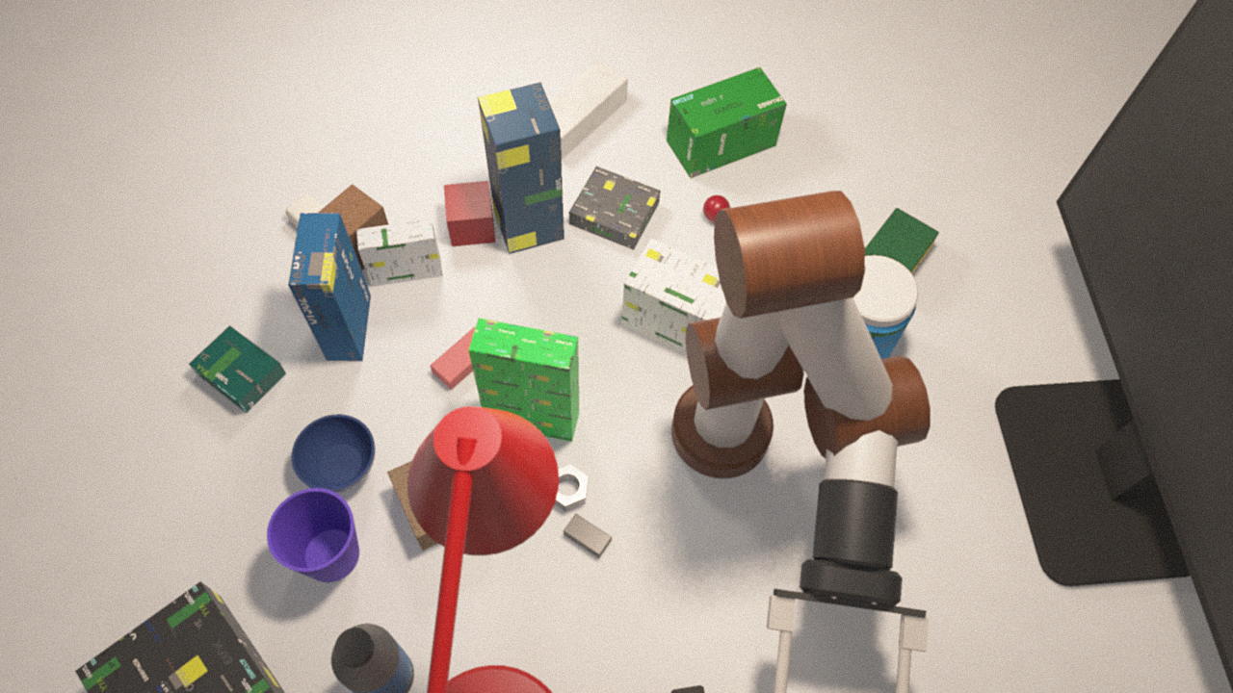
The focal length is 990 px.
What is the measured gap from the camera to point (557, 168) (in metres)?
1.05

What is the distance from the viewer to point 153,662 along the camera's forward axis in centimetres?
87.4

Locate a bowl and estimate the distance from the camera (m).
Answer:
(333, 452), 1.029 m

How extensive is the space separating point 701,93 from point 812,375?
49.3 centimetres

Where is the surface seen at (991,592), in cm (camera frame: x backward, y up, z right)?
(-98.2, -24.5, 37.4)

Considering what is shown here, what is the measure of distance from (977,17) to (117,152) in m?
1.14

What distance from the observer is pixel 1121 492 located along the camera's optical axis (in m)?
1.00

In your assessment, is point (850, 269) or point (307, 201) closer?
point (850, 269)

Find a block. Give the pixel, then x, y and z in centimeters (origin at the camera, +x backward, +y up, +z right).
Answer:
[587, 535], at (-98.5, -18.9, -2.9)

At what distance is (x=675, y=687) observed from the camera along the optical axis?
93.2 centimetres

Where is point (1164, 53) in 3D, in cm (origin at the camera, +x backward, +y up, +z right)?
(-87.4, 26.0, 48.6)

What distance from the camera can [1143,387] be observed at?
0.94 m

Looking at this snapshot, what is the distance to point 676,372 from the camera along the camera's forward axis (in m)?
1.09

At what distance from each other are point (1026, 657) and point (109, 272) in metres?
1.06

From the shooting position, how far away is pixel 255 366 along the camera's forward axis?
104.7cm

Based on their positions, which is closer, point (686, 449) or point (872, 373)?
point (872, 373)

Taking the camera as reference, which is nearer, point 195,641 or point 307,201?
point 195,641

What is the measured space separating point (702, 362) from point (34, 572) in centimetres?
68.7

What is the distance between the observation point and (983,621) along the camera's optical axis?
3.178ft
